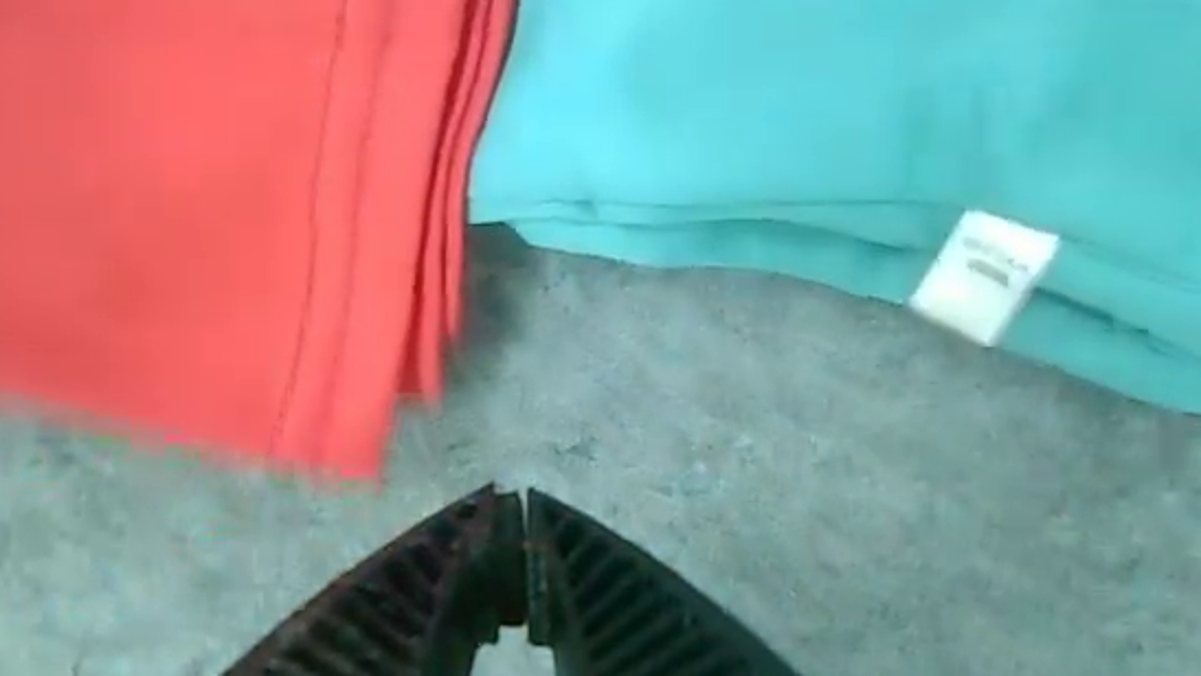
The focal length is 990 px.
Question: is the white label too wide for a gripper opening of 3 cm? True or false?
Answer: false

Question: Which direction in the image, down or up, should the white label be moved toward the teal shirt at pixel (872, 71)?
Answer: up

